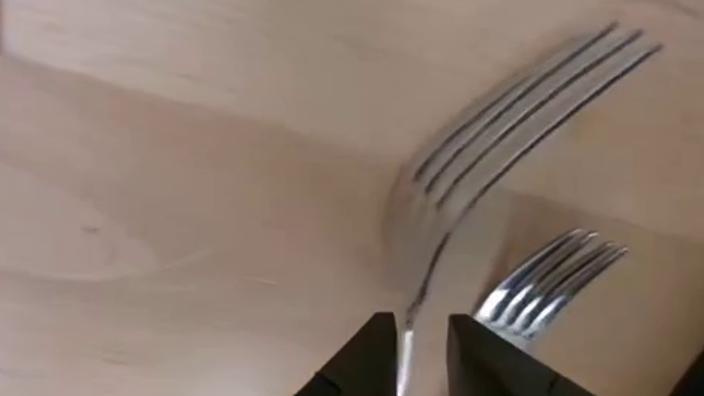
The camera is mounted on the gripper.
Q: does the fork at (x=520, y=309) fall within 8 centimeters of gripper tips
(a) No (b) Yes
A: (b) Yes
